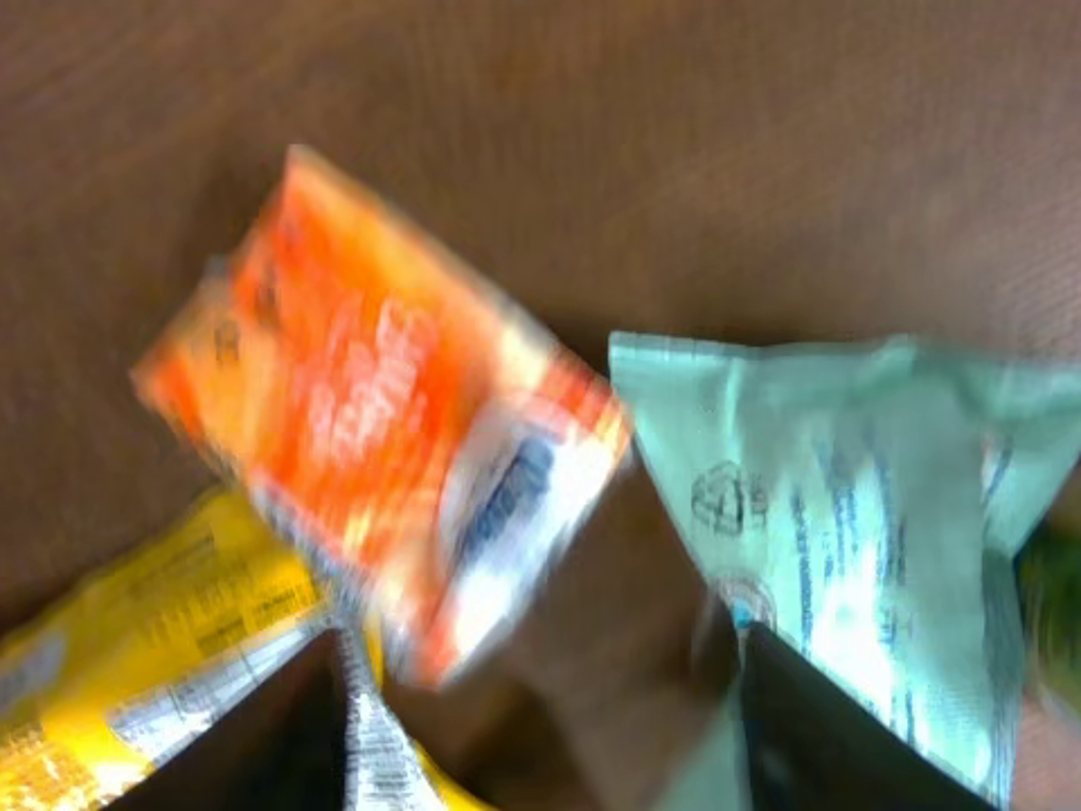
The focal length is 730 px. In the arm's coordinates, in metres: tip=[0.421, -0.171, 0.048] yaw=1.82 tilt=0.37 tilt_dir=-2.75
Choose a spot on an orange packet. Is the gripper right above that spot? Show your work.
Orange packet: at (420, 431)
Going straight down, the gripper lands at: (560, 546)
Gap right in the picture ~ -0.023 m
Gap up in the picture ~ 0.028 m
Picture right, in the arm's axes = (cos(yaw), sin(yaw)) = (cos(1.82), sin(1.82)) = (-0.247, 0.969)
Picture up, in the arm's axes = (-sin(yaw), cos(yaw)) = (-0.969, -0.247)
Move = gap right * picture right + gap up * picture up = -0.023 * (-0.247, 0.969) + 0.028 * (-0.969, -0.247) = (-0.021, -0.029) m
Target = tip + move = (0.421, -0.171) + (-0.021, -0.029) = (0.400, -0.200) m
Distance to move = sqrt((-0.021)**2 + (-0.029)**2) = 0.036 m
Lined up (within 0.02 m)? 0.036 >= 0.02, so no
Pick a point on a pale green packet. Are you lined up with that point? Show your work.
Pale green packet: at (859, 465)
Going straight down, the gripper lands at: (560, 546)
Gap right in the picture ~ 0.044 m
Gap up in the picture ~ 0.025 m
Picture right, in the arm's axes = (cos(yaw), sin(yaw)) = (cos(1.82), sin(1.82)) = (-0.247, 0.969)
Picture up, in the arm's axes = (-sin(yaw), cos(yaw)) = (-0.969, -0.247)
Move = gap right * picture right + gap up * picture up = 0.044 * (-0.247, 0.969) + 0.025 * (-0.969, -0.247) = (-0.035, 0.036) m
Target = tip + move = (0.421, -0.171) + (-0.035, 0.036) = (0.386, -0.135) m
Distance to move = sqrt((-0.035)**2 + 0.036**2) = 0.050 m
Lined up (within 0.02 m)? 0.050 >= 0.02, so no
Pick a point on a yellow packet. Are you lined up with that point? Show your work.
Yellow packet: at (30, 724)
Going straight down, the gripper lands at: (560, 546)
Gap right in the picture ~ -0.097 m
Gap up in the picture ~ -0.030 m
Picture right, in the arm's axes = (cos(yaw), sin(yaw)) = (cos(1.82), sin(1.82)) = (-0.247, 0.969)
Picture up, in the arm's axes = (-sin(yaw), cos(yaw)) = (-0.969, -0.247)
Move = gap right * picture right + gap up * picture up = -0.097 * (-0.247, 0.969) + (-0.030) * (-0.969, -0.247) = (0.053, -0.087) m
Target = tip + move = (0.421, -0.171) + (0.053, -0.087) = (0.474, -0.258) m
Distance to move = sqrt(0.053**2 + (-0.087)**2) = 0.102 m
Lined up (within 0.02 m)? 0.102 >= 0.02, so no
